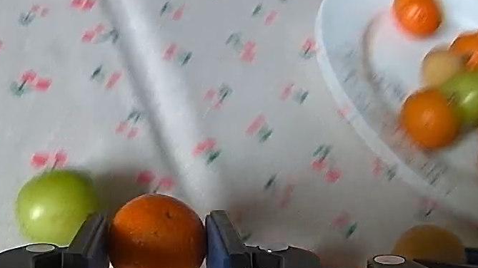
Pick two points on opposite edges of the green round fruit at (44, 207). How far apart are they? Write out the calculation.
True span: about 3.0 cm
Edge pixels: (14, 207), (98, 207)
Apparent span = 98 - 14 = 84 px
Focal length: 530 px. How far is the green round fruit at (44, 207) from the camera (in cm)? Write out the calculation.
Depth = focal length * true span / apparent span = 530 * 3.0 / 84 = 18.9 cm
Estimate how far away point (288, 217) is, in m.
0.214
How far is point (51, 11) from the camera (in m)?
0.276
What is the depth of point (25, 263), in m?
0.096
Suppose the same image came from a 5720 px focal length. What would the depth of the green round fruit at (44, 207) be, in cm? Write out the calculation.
Depth = focal length * true span / apparent span = 5720 * 3.0 / 84 = 204.3 cm
